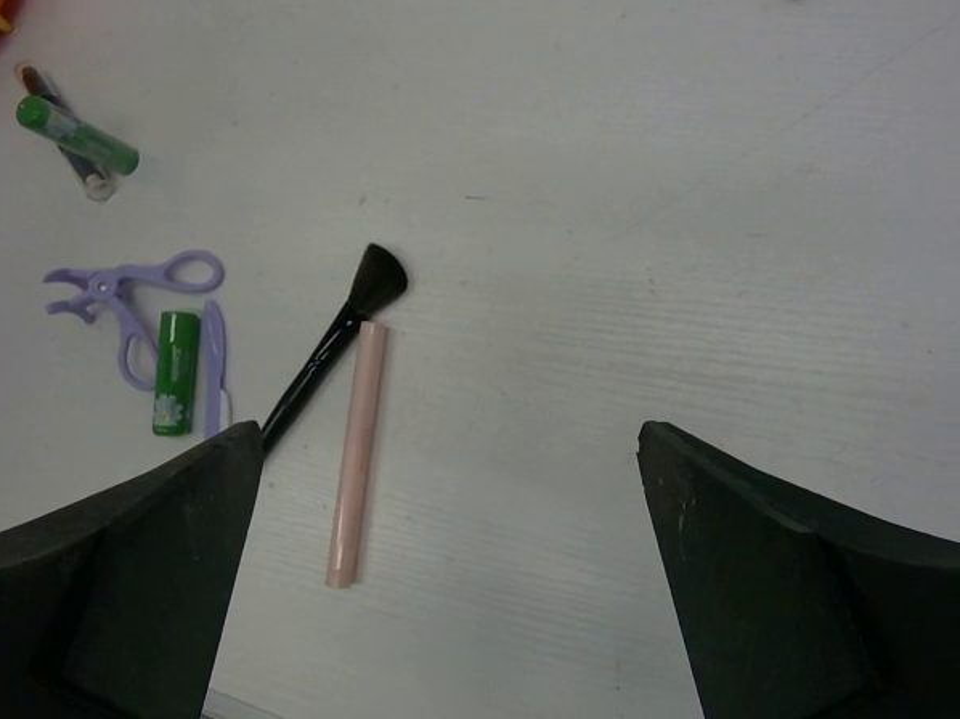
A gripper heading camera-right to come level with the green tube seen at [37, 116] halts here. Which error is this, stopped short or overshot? overshot
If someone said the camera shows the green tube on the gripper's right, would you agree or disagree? disagree
